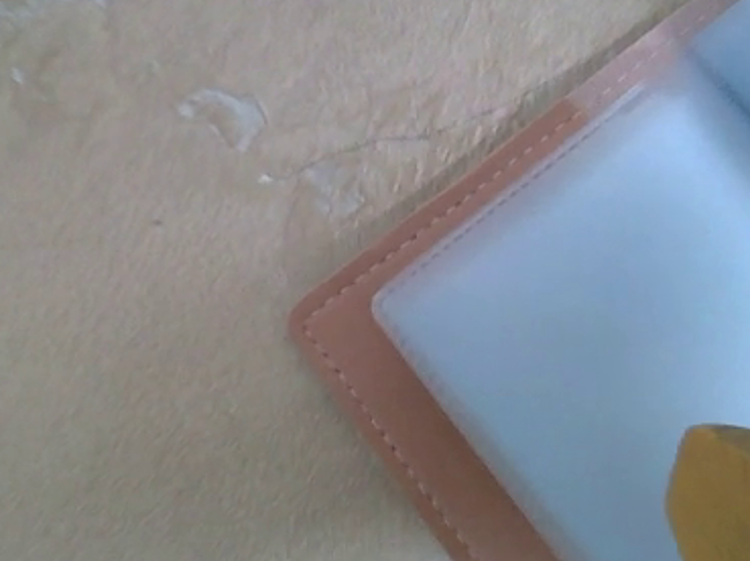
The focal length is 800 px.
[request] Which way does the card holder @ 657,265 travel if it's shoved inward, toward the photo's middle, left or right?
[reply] Left
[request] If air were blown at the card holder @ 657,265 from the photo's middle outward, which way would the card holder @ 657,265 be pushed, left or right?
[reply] Right
